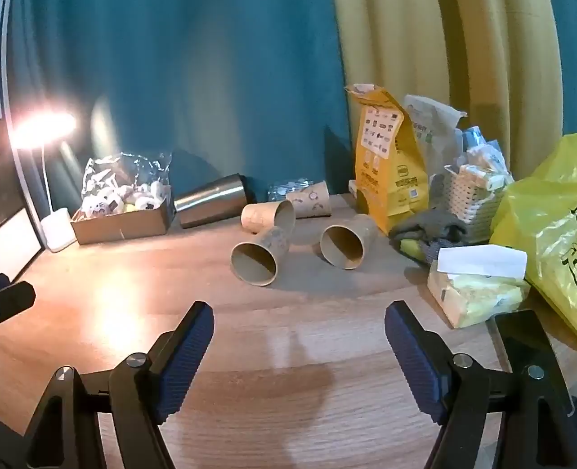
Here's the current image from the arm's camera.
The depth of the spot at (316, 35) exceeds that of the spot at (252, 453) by 29.0 cm.
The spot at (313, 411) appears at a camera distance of 22.6 cm.
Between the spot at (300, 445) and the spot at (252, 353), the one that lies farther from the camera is the spot at (252, 353).
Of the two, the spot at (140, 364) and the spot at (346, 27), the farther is the spot at (346, 27).
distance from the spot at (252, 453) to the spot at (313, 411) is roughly 7.3 cm
